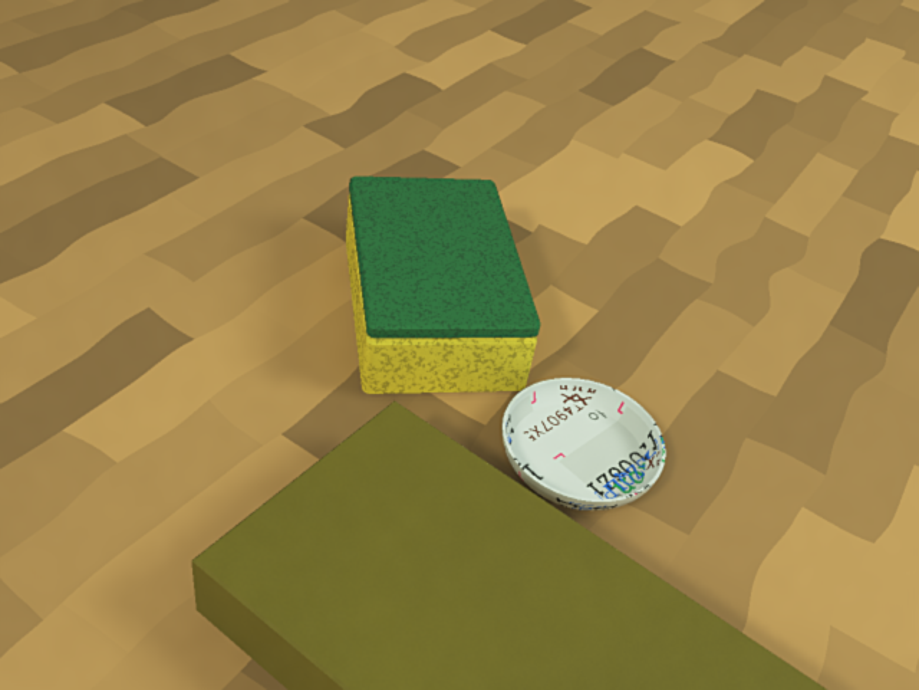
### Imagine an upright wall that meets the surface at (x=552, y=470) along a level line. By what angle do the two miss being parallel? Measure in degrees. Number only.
90

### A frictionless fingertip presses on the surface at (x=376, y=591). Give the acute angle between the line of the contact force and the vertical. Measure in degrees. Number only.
0

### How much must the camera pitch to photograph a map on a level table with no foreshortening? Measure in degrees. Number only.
48

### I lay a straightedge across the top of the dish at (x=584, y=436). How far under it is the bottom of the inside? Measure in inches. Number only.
0.4

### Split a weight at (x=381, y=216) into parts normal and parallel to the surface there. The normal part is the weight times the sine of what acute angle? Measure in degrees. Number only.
90

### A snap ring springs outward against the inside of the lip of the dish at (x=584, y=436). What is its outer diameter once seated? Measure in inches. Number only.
2.1

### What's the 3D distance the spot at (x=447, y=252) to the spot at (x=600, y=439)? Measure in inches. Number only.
3.5

